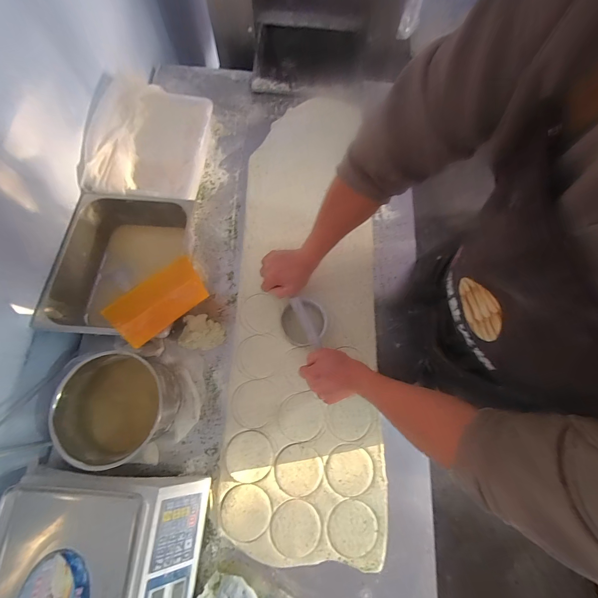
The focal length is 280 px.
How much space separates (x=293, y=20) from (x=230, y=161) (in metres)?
0.600

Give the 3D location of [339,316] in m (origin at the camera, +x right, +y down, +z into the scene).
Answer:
(0.097, 0.041, 0.670)

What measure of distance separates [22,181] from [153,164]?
29.8cm

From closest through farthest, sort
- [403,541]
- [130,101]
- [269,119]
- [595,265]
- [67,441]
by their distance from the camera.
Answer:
[595,265] < [67,441] < [403,541] < [130,101] < [269,119]

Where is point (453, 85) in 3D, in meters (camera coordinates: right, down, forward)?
(0.151, -0.208, 0.274)

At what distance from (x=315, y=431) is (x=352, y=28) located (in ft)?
3.953

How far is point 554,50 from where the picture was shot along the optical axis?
0.629ft

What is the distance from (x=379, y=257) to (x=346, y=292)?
14.2cm

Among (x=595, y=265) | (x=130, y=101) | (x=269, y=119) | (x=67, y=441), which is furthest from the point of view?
(x=269, y=119)

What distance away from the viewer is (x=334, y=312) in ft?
2.193

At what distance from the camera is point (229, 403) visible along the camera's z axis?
0.616m

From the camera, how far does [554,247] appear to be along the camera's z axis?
190 mm

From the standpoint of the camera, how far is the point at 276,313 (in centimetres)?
68.5

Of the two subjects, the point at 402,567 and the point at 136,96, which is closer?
the point at 402,567

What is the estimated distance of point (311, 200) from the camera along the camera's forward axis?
0.765 meters

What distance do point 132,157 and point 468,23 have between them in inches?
29.99

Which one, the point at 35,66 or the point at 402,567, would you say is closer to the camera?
the point at 402,567

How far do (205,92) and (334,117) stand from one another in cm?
43.4

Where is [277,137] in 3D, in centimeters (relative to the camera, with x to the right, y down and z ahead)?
(-6.2, -47.3, 82.0)

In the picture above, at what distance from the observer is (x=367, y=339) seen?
0.660 metres

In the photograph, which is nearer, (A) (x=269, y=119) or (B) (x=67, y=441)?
(B) (x=67, y=441)

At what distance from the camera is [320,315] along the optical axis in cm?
65.4

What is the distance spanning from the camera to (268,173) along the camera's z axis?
78.2 cm
